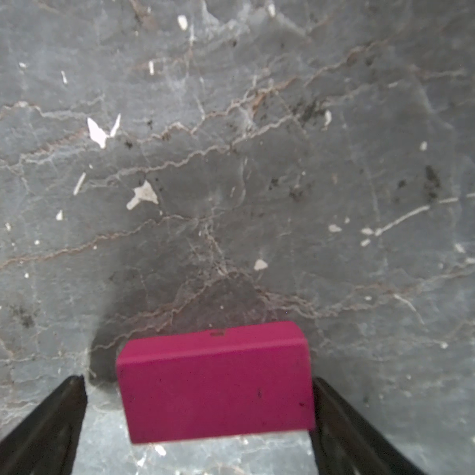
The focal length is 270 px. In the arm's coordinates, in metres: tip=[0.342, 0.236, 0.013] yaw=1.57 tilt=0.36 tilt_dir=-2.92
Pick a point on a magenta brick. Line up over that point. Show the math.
Magenta brick: at (214, 394)
Where the gripper would land: (199, 389)
Gap right in the image ≈ 0.006 m
Gap up in the image ≈ 0.009 m
Image right, in the arm's axes = (cos(yaw), sin(yaw)) = (cos(1.57), sin(1.57)) = (0.001, 1.000)
Image up, in the arm's axes = (-sin(yaw), cos(yaw)) = (-1.000, 0.001)
Move = gap right × image right + gap up × image up = 0.006 × (0.001, 1.000) + 0.009 × (-1.000, 0.001) = (-0.009, 0.006) m
New position = tip + move = (0.342, 0.236) + (-0.009, 0.006) = (0.333, 0.242) m
Length of the move = √((-0.009)² + 0.006²) = 0.011 m
Lined up before moving (within 0.02 m)? 0.011 < 0.02, so yes
